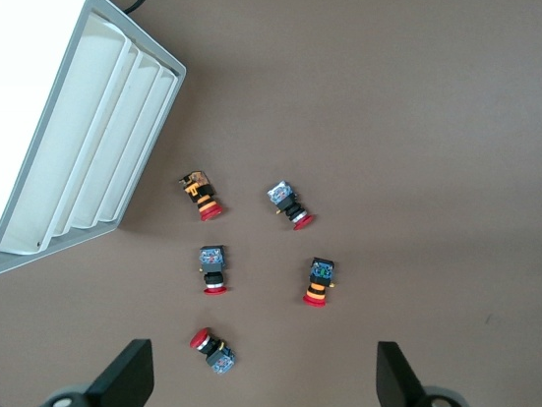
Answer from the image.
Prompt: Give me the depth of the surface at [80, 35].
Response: 33.9 centimeters.

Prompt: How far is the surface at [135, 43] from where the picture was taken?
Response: 44.5 centimeters.

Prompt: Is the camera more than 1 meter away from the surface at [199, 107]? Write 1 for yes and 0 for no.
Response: 0

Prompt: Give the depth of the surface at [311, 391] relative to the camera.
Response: 65.8 centimeters.

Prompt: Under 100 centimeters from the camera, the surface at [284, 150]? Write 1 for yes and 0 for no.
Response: 1

